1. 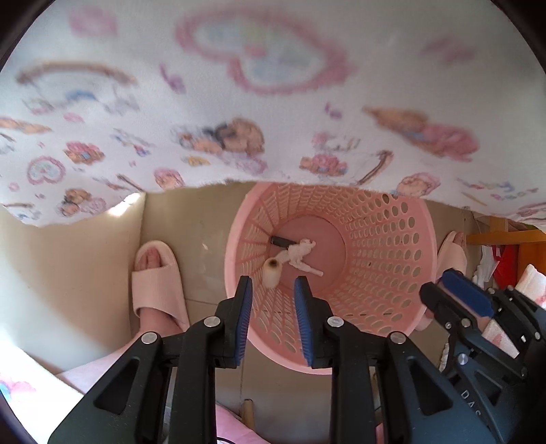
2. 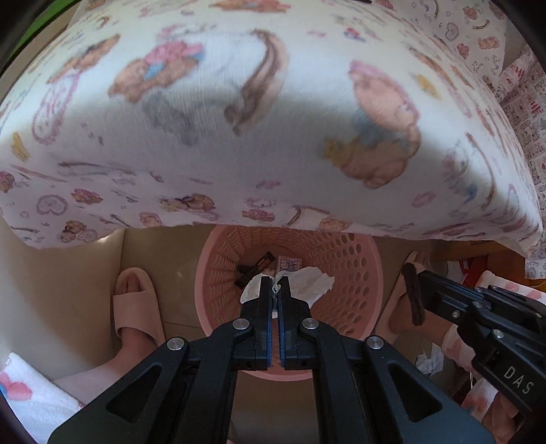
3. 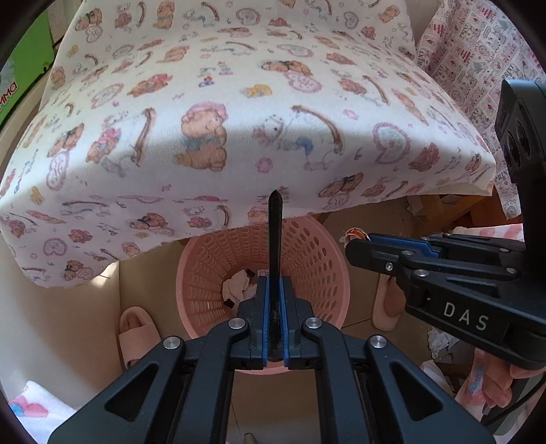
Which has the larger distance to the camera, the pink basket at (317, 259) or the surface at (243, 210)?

the pink basket at (317, 259)

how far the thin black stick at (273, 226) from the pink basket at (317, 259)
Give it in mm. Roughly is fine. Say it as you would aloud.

two hundred forty-eight millimetres

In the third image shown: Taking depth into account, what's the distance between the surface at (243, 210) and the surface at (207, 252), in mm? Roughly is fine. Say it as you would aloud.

one hundred seventy-one millimetres

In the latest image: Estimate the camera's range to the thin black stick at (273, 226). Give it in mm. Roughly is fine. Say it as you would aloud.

one hundred nineteen millimetres

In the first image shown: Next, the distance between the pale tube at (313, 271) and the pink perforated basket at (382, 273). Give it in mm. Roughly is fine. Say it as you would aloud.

one hundred forty-four millimetres

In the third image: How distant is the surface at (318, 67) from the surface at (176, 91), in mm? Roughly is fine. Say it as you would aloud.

one hundred nine millimetres

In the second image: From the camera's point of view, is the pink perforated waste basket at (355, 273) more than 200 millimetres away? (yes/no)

yes

